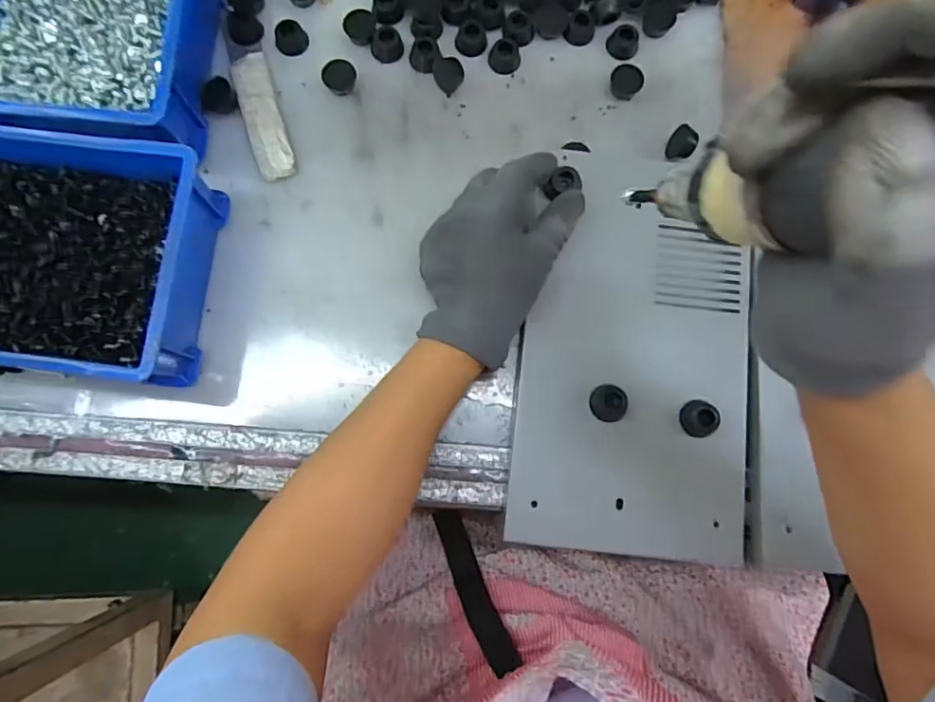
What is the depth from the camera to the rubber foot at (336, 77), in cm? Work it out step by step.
Opposite edges: (339, 58), (339, 95)
Actual span across the view ≈ 2.8 cm
Span in the image = 95 - 58 = 37 px
Focal length ≈ 540 px
Distance from the camera = focal length * actual span / span in the image = 540 * 2.8 / 37 = 40.9 cm
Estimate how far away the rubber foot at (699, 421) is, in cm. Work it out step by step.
Opposite edges: (678, 418), (720, 418)
Actual span across the view ≈ 2.8 cm
Span in the image = 720 - 678 = 42 px
Distance from the camera = focal length * actual span / span in the image = 540 * 2.8 / 42 = 36.0 cm
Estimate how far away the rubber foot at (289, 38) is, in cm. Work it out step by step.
Opposite edges: (291, 19), (291, 56)
Actual span across the view ≈ 2.8 cm
Span in the image = 56 - 19 = 37 px
Distance from the camera = focal length * actual span / span in the image = 540 * 2.8 / 37 = 40.9 cm
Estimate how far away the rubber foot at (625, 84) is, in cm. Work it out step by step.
Opposite edges: (626, 63), (626, 100)
Actual span across the view ≈ 2.8 cm
Span in the image = 100 - 63 = 37 px
Distance from the camera = focal length * actual span / span in the image = 540 * 2.8 / 37 = 40.9 cm
